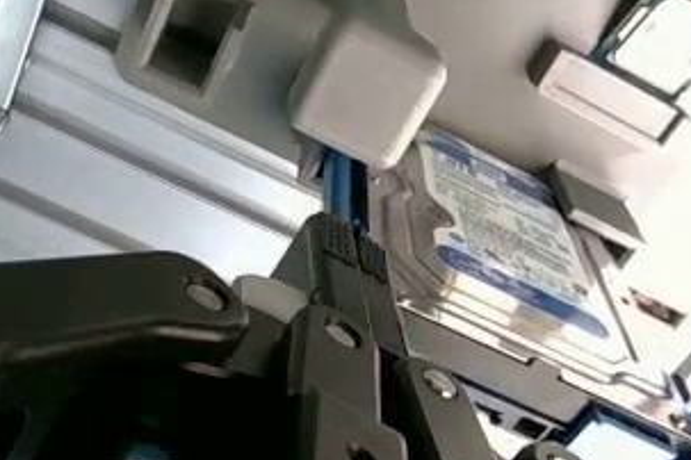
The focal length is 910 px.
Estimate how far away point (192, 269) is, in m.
0.119
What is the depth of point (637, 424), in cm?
23.6
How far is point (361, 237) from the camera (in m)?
0.164
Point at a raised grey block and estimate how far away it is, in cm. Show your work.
Location: (361, 67)
Opposite edges: (319, 32), (445, 71)
Apparent span = √((445 − 319)² + (71 − 32)²) = 132 px
Actual span ≈ 3.0 cm
Distance from the camera = focal length × actual span ÷ apparent span = 910 × 3.0 ÷ 132 = 20.7 cm
